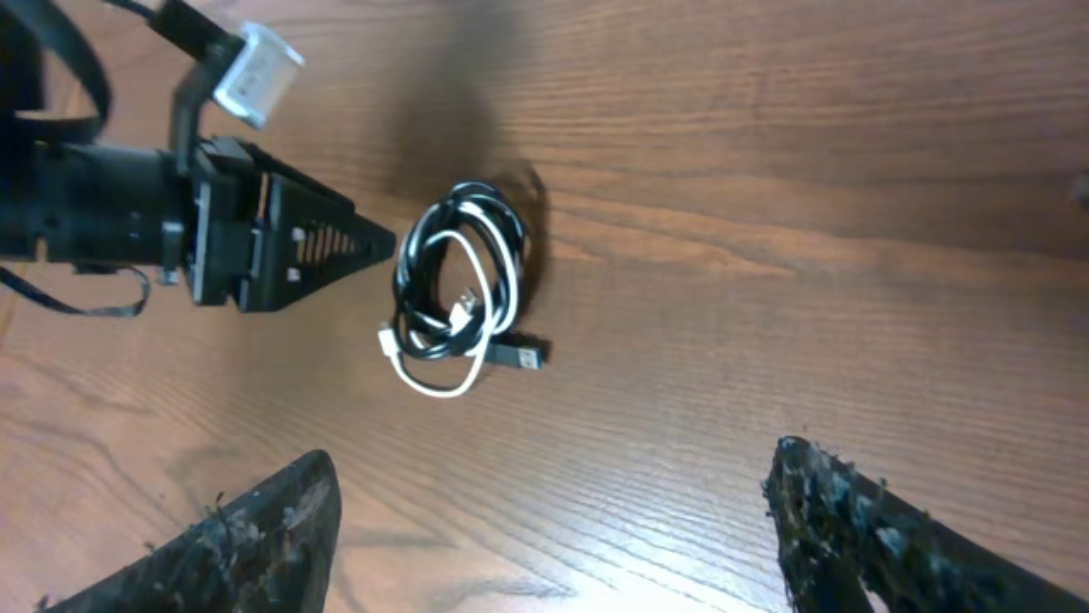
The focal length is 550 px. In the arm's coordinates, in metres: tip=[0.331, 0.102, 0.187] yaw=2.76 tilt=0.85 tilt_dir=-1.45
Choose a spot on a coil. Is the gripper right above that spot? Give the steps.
Coil: pixel (451, 297)
Going straight down, the gripper lands at: (742, 485)
Error right in the image ≈ -0.174 m
Error up in the image ≈ 0.117 m
Image right, in the arm's axes = (cos(yaw), sin(yaw)) = (cos(2.76), sin(2.76)) = (-0.928, 0.372)
Image up, in the arm's axes = (-sin(yaw), cos(yaw)) = (-0.372, -0.928)
Move = error right × image right + error up × image up = -0.174 × (-0.928, 0.372) + 0.117 × (-0.372, -0.928) = (0.118, -0.173) m
New position = tip + move = (0.331, 0.102) + (0.118, -0.173) = (0.449, -0.071) m
Distance to move = √(0.118² + (-0.173)²) = 0.209 m
Lined up (within 0.02 m)? 0.209 ≥ 0.02, so no
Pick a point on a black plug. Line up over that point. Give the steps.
Black plug: pixel (531, 355)
Going straight down, the gripper lands at: (742, 485)
Error right in the image ≈ -0.107 m
Error up in the image ≈ 0.070 m
Image right, in the arm's axes = (cos(yaw), sin(yaw)) = (cos(2.76), sin(2.76)) = (-0.928, 0.372)
Image up, in the arm's axes = (-sin(yaw), cos(yaw)) = (-0.372, -0.928)
Move = error right × image right + error up × image up = -0.107 × (-0.928, 0.372) + 0.070 × (-0.372, -0.928) = (0.073, -0.105) m
New position = tip + move = (0.331, 0.102) + (0.073, -0.105) = (0.404, -0.003) m
Distance to move = √(0.073² + (-0.105)²) = 0.128 m
Lined up before the move (within 0.02 m)? 0.128 ≥ 0.02, so no
